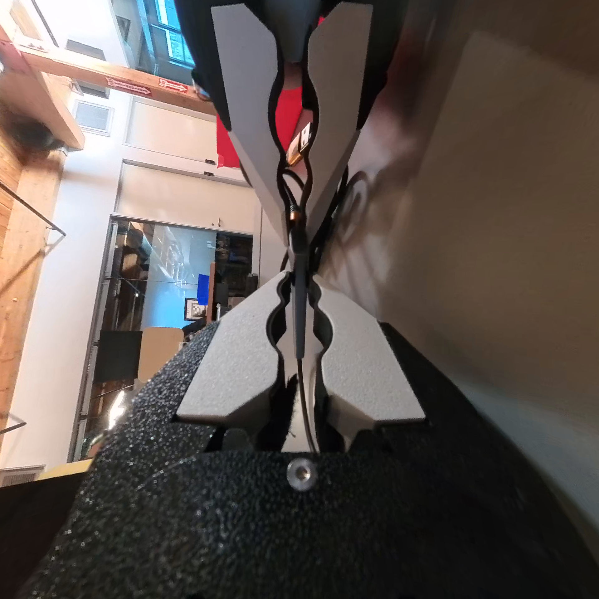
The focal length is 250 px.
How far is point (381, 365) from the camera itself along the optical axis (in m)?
0.078

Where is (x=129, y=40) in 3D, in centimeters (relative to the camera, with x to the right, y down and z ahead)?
(-276.4, -422.0, 408.9)

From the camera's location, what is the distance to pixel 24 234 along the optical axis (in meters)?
3.225

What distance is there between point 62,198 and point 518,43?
198.18 inches

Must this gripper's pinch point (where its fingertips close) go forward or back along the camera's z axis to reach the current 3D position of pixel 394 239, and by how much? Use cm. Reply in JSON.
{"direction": "back", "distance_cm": 2.4}

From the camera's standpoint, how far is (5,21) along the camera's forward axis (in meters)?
2.365

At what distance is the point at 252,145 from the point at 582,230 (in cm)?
12.4

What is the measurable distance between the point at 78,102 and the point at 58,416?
454.2 centimetres

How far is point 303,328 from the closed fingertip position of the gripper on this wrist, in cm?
3.4

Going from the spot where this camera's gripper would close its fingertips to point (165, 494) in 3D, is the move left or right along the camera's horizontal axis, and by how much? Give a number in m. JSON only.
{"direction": "left", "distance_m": 0.025}

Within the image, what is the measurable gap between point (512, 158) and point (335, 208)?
5.09 inches

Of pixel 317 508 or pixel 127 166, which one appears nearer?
pixel 317 508

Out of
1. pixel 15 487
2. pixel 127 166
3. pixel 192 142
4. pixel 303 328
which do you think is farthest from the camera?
pixel 192 142

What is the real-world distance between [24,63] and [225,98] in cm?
442.6

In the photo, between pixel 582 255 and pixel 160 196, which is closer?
pixel 582 255

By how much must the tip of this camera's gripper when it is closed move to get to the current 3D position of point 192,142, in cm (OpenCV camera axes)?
(-186.0, -270.8, 419.6)

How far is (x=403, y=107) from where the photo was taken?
129 mm

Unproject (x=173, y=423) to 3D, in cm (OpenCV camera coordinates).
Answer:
(-3.1, 3.1, 6.2)

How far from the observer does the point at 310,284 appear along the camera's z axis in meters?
0.127

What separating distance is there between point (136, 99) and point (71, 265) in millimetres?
3026

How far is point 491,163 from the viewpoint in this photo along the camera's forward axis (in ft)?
0.275

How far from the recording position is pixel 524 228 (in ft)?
0.240

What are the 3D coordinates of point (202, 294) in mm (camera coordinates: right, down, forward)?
(-789, -42, 2035)

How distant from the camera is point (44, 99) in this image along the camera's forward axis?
2.992 meters

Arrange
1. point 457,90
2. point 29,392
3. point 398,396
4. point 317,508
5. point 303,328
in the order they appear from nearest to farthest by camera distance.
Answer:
point 317,508 → point 398,396 → point 457,90 → point 303,328 → point 29,392

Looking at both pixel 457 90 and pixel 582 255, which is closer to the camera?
pixel 582 255

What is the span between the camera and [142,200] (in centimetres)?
391.3
